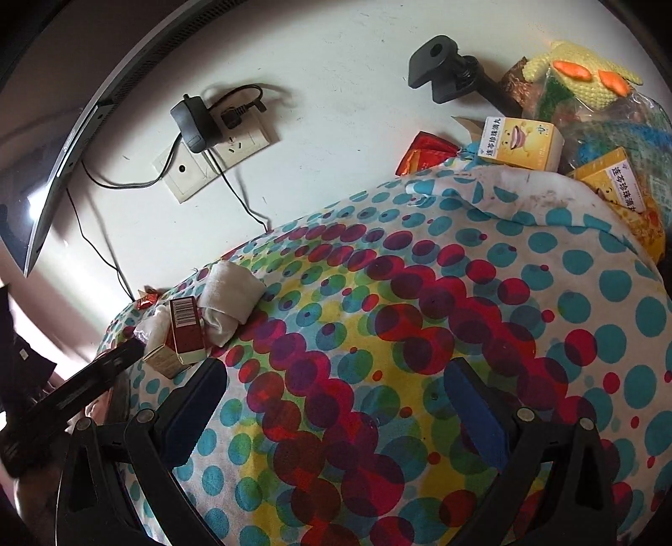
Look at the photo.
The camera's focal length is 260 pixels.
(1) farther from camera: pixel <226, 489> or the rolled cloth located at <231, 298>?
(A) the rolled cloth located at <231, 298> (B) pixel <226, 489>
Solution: A
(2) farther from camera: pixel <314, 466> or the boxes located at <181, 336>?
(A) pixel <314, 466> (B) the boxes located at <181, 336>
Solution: B
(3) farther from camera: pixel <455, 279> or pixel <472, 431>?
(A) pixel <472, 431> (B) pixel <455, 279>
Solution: B
